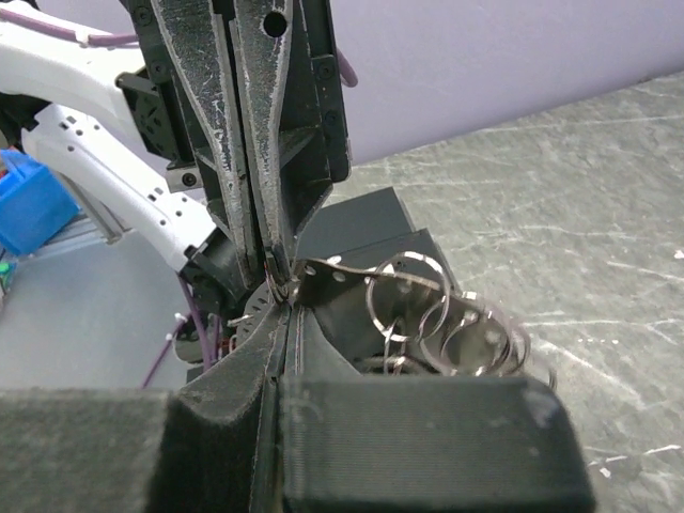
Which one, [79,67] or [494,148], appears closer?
[79,67]

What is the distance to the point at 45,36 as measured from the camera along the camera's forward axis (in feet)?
1.092

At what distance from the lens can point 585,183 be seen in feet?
2.017

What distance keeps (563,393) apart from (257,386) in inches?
17.02

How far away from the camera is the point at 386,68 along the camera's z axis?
2.228 ft

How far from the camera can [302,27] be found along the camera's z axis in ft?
0.520

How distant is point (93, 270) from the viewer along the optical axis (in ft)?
2.382

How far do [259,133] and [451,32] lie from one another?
2.045 feet

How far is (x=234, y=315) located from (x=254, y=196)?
39.9 centimetres

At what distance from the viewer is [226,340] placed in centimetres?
53.8

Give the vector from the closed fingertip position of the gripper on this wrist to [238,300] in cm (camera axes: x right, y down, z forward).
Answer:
(-8.9, 2.7, 31.4)

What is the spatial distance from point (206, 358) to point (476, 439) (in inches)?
21.13

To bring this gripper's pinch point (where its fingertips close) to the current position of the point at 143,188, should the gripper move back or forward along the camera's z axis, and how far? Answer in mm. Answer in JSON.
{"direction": "forward", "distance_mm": 296}

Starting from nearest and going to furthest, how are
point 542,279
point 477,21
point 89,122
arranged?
point 89,122
point 542,279
point 477,21

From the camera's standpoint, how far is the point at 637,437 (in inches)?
15.74

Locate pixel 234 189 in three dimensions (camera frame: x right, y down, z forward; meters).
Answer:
(-0.029, -0.018, 0.125)

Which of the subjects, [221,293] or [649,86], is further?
[649,86]

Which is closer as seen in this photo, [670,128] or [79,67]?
[79,67]

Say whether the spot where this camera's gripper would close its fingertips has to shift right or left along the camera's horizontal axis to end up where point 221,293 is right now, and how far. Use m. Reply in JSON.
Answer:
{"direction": "left", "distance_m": 0.107}

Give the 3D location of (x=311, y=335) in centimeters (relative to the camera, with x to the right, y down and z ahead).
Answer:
(-0.7, 1.9, 10.9)

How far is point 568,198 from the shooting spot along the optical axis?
0.601 m

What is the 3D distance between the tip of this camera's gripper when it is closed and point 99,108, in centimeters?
26.6

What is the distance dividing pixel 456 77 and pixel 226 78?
0.644m

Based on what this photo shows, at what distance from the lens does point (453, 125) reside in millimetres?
764

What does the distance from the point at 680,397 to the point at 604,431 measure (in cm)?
7.3

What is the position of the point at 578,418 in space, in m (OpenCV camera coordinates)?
(0.207, 0.143, 0.420)

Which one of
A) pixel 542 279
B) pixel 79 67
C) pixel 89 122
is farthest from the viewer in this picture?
pixel 542 279
